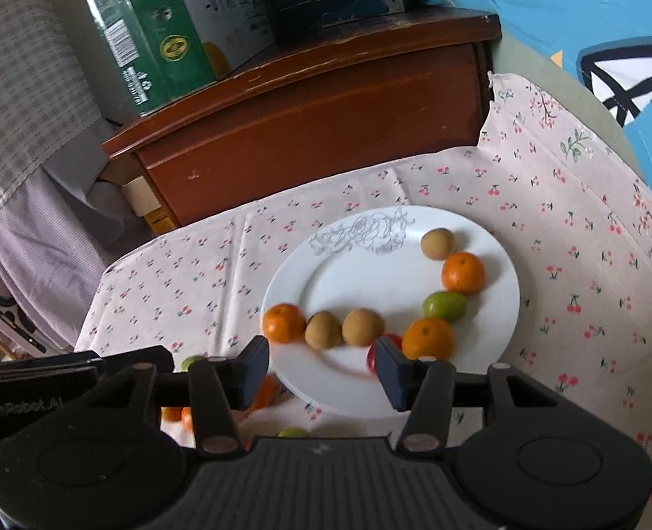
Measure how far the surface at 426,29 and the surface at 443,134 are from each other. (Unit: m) approx. 0.136 m
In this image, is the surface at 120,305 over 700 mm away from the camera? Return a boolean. false
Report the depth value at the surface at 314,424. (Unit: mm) approx. 213 mm
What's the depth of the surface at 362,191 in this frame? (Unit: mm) approx. 383 mm
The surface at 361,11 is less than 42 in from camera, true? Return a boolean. true
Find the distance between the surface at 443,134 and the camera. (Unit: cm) approx. 37.7 cm
